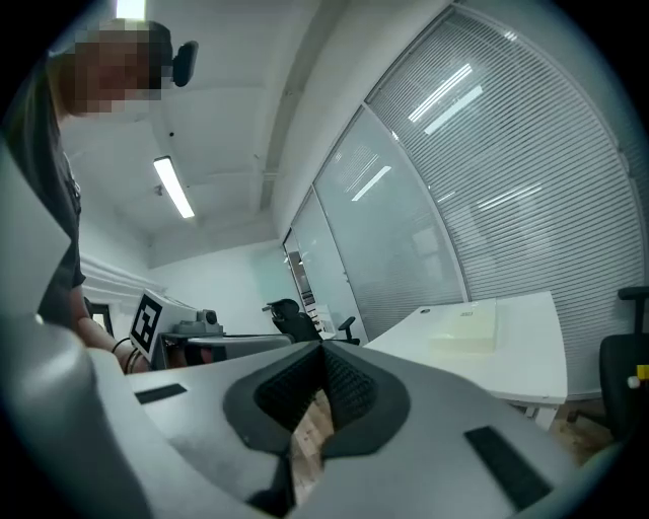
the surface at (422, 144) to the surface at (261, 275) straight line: 3.26m
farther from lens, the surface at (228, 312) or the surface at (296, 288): the surface at (296, 288)
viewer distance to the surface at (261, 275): 3.11m
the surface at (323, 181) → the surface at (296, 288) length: 2.38m
